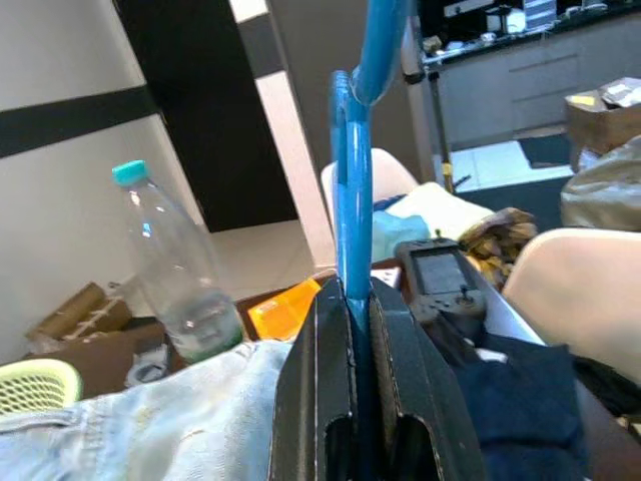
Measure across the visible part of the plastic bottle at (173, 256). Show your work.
Actual size ≈ 7.5 cm
Edges: (137, 271), (210, 243)
Size in pixels = √((210 − 137)² + (271 − 243)²) = 78 px
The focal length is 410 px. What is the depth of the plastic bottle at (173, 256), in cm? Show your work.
Distance from the camera = focal length × actual size / size in pixels = 410 × 7.5 / 78 = 39.4 cm
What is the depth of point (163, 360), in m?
0.58
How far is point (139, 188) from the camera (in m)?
0.38
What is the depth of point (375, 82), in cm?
8.6
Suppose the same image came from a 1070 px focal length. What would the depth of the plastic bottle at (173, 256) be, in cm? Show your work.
Distance from the camera = focal length × actual size / size in pixels = 1070 × 7.5 / 78 = 102.9 cm
